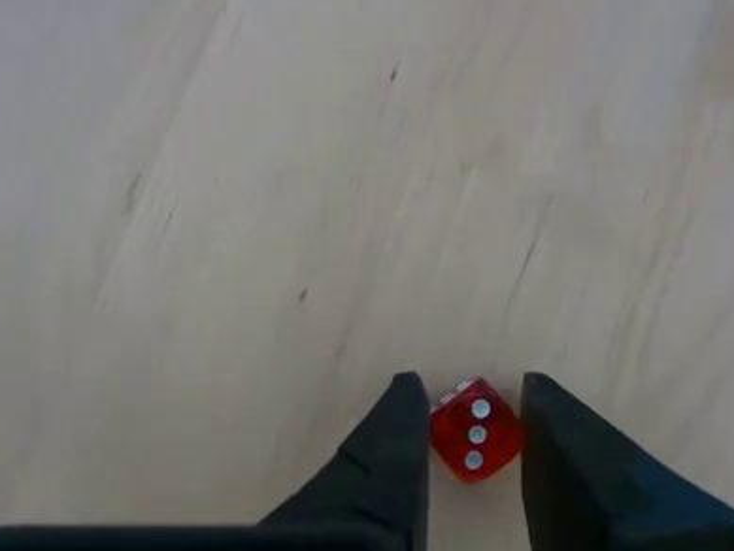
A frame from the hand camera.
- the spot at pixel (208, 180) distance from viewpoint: 13cm
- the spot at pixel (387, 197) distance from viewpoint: 13cm
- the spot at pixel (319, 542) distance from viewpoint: 4cm
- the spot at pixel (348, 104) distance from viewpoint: 14cm
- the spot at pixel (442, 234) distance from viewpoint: 13cm
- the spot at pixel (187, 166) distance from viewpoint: 13cm
